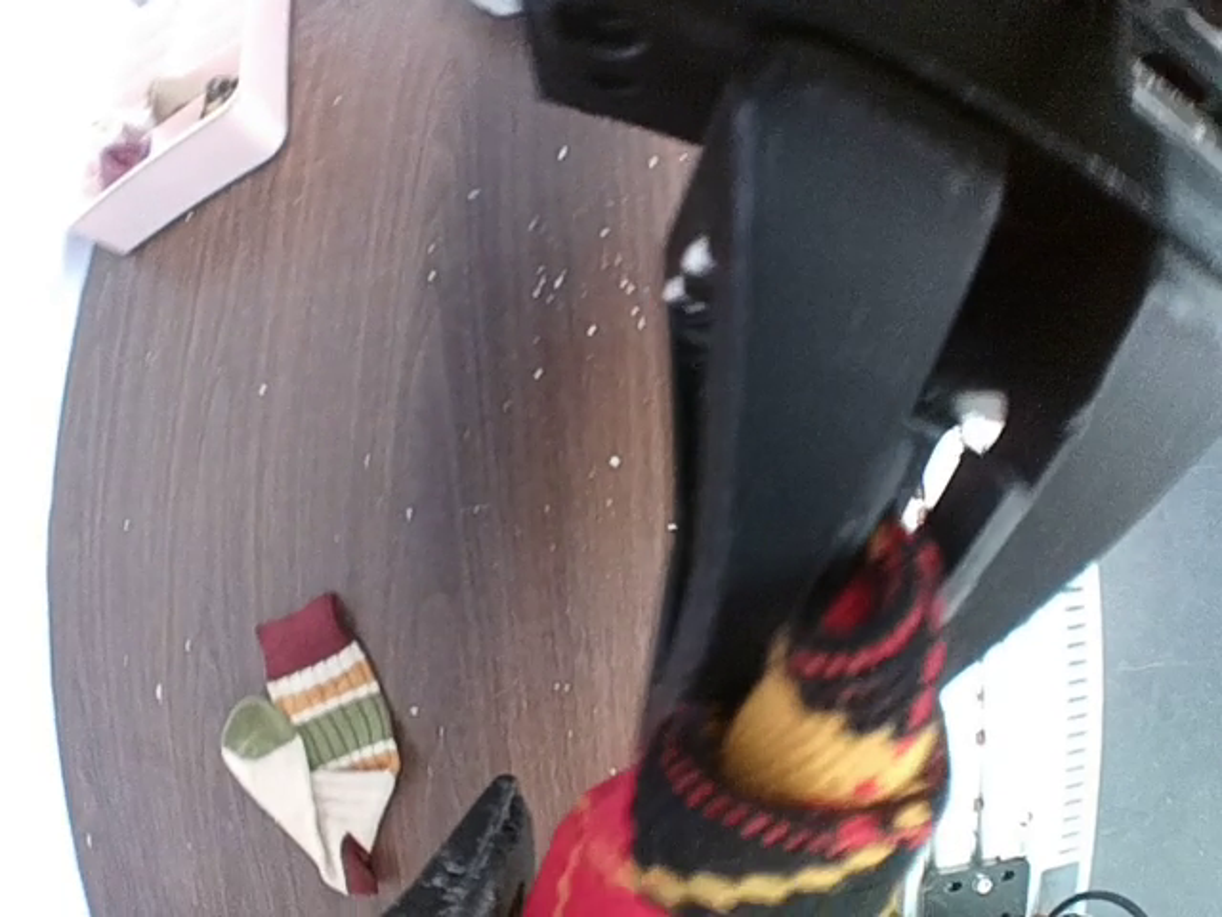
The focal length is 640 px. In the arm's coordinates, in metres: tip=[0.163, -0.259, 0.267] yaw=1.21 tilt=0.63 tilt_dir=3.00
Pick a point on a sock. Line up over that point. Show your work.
Sock: at (312, 753)
Where the gripper would land: (709, 661)
Gap right in the image ≈ -0.253 m
Gap up in the image ≈ -0.075 m
Image right, in the arm's axes = (cos(yaw), sin(yaw)) = (cos(1.21), sin(1.21)) = (0.353, 0.936)
Image up, in the arm's axes = (-sin(yaw), cos(yaw)) = (-0.936, 0.353)
Move = gap right × image right + gap up × image up = -0.253 × (0.353, 0.936) + (-0.075) × (-0.936, 0.353) = (-0.019, -0.263) m
Target = tip + move = (0.163, -0.259) + (-0.019, -0.263) = (0.144, -0.522) m
Distance to move = √((-0.019)² + (-0.263)²) = 0.264 m
Lined up before the move (within 0.02 m)? 0.264 ≥ 0.02, so no
